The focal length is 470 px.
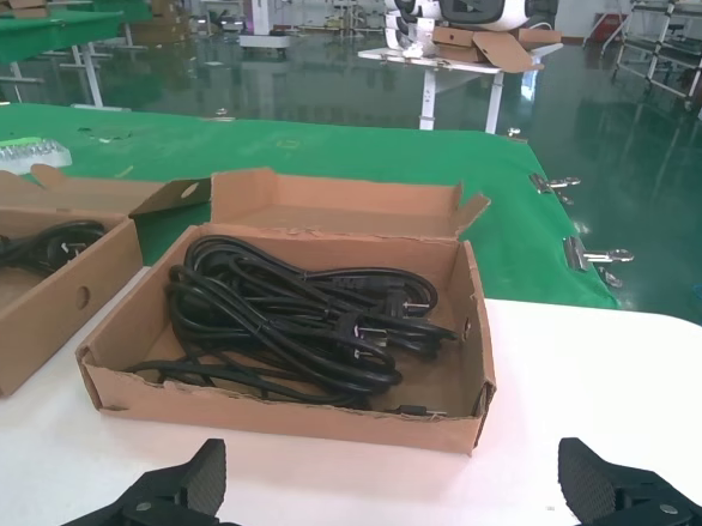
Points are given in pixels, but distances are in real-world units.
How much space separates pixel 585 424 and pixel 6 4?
3437mm

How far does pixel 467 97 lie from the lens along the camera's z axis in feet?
12.712

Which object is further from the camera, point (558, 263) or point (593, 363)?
point (558, 263)

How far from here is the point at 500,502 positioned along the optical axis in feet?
0.839

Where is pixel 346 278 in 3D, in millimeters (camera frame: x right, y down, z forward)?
(-4, 14, 418)

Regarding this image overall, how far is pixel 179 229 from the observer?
53.8cm

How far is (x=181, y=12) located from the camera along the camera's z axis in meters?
5.331

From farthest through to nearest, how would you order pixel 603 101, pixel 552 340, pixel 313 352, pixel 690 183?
pixel 603 101, pixel 690 183, pixel 552 340, pixel 313 352

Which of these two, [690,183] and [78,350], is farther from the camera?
[690,183]

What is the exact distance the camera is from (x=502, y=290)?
448 mm

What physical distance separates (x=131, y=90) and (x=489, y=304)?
4.212 m

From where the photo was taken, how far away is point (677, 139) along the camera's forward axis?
3.019 m

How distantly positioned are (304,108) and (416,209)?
314.2cm

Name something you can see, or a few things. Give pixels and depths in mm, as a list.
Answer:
- squarish carton (280,412): 269 mm

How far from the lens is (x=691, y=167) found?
8.569 ft

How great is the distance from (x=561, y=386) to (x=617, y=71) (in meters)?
5.430

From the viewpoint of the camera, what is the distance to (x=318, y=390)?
32.3 cm

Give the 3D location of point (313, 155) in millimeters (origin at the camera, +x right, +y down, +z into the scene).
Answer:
(-61, -176, 772)
